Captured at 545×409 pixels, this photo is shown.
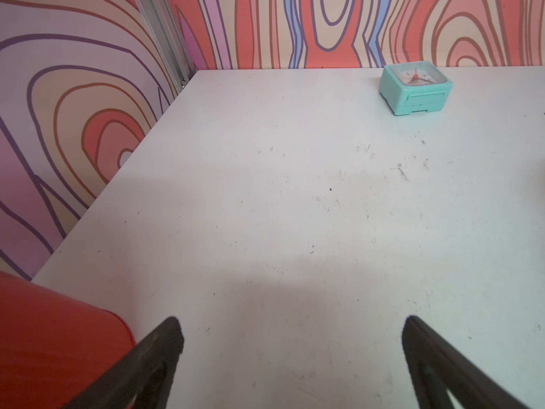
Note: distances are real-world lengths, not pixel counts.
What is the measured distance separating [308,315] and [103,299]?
0.158m

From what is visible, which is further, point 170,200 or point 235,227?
point 170,200

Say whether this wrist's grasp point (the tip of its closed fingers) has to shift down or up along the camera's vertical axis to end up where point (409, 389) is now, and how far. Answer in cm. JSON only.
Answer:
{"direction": "down", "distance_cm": 4.9}

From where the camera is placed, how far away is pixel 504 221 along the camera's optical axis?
0.554 feet

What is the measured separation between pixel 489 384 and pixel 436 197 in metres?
0.167

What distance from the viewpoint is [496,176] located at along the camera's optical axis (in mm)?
194

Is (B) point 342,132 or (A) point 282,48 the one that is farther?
(A) point 282,48

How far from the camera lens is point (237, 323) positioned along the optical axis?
16.1cm

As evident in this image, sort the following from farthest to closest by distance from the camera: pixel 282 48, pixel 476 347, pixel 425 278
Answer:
pixel 282 48, pixel 425 278, pixel 476 347

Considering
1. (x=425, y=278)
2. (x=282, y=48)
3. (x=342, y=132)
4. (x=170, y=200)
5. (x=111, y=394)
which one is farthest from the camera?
(x=282, y=48)

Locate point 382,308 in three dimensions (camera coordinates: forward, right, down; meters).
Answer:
(0.150, 0.075, 0.066)

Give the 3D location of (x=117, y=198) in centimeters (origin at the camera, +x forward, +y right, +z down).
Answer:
(25.0, -15.9, -0.6)

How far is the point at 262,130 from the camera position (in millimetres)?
286

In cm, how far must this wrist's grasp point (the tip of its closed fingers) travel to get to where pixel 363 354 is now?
7.4

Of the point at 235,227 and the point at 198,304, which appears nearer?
the point at 198,304

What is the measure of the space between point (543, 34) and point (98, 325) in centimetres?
57.8

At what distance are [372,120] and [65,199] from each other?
365 mm

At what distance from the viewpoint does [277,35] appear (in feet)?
1.213

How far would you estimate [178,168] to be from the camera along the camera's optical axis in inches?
10.44

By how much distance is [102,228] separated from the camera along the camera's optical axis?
0.230m

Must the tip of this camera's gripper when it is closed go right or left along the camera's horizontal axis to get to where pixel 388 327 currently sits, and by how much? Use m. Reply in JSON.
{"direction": "right", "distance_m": 0.068}

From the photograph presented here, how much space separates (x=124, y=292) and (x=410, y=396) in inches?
8.08

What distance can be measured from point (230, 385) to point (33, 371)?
0.091 m

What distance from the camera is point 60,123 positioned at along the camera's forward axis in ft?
0.870

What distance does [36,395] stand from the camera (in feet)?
0.315

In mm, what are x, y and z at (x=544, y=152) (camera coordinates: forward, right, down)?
(201, 265, -48)

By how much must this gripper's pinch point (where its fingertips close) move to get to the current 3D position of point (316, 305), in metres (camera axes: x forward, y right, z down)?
(0.063, 0.024, 0.017)
